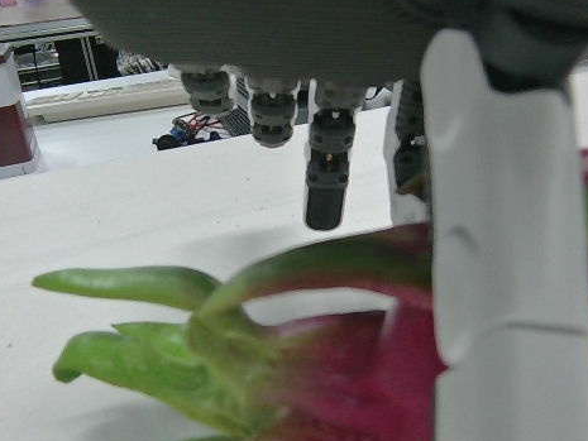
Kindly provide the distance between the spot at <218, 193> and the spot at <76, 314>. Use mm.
130 mm
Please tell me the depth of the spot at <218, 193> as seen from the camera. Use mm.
365 mm
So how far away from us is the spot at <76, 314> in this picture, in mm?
260 mm
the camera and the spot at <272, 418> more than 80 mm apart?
Yes
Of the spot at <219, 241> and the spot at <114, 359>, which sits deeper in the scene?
The spot at <219, 241>
